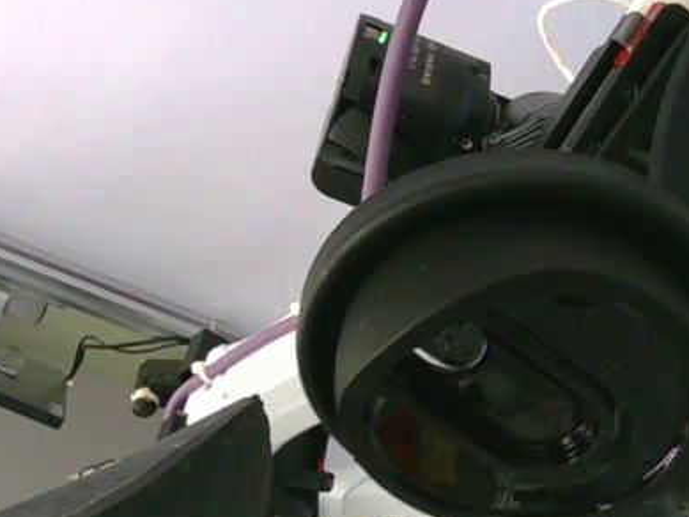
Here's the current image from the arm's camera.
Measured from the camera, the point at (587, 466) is 14.5 centimetres away.
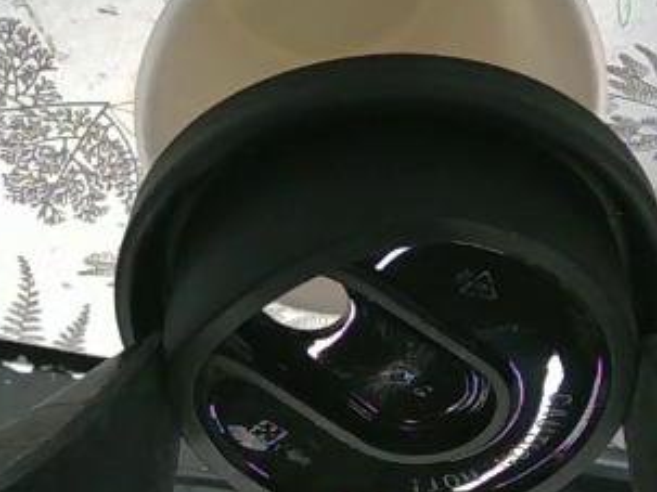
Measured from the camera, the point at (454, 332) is 13.4 centimetres away.
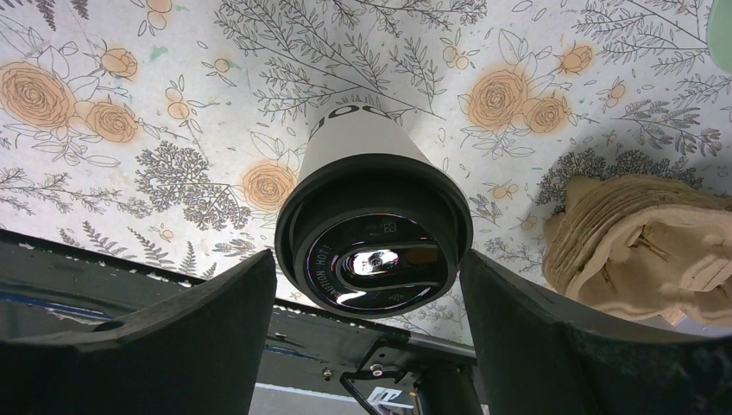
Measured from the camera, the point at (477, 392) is 41.7 centimetres away.
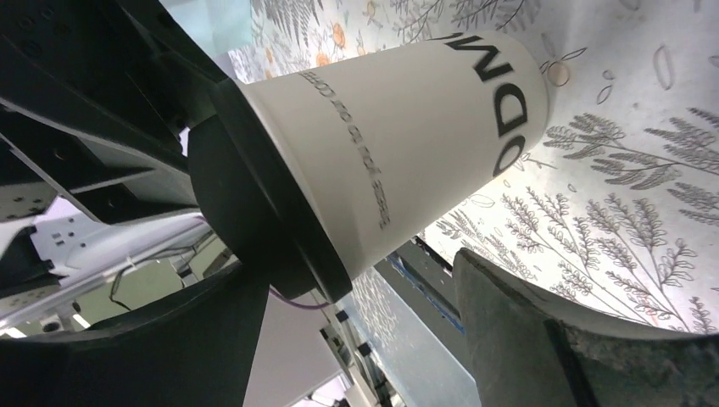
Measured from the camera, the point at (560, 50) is 13.4 centimetres away.
